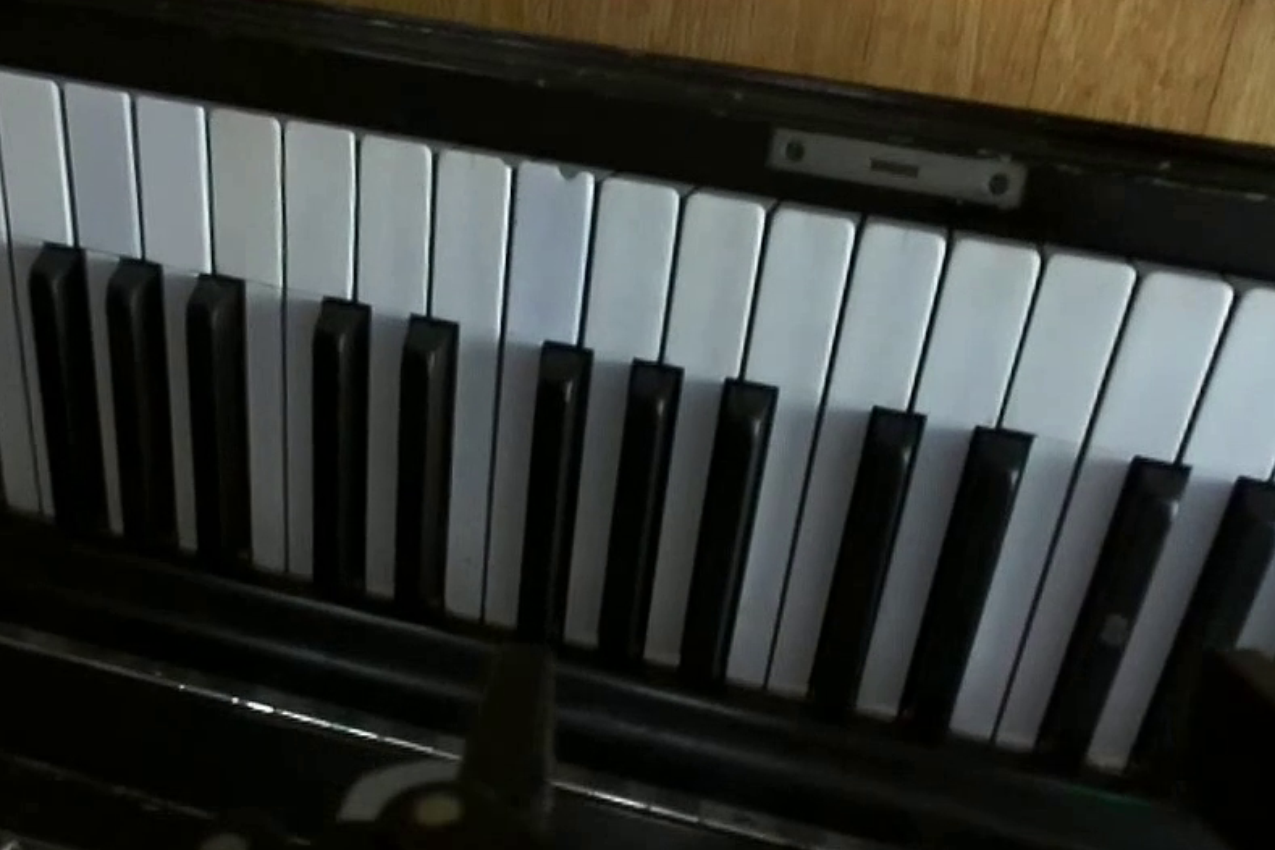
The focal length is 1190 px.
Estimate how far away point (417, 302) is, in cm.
34.6
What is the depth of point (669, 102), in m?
0.327
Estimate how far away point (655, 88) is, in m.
0.332
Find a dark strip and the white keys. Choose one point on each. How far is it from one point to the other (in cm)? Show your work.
Dark strip: pixel (359, 656), depth ~ 37.5 cm
White keys: pixel (715, 270), depth ~ 32.1 cm
Difference in the image plane ~ 15.4 cm
Depth difference = 37.5 - 32.1 = 5.4 cm
Distance = sqrt(difference in the image plane**2 + depth difference**2) = sqrt(15.4**2 + 5.4**2) = 16.3 cm
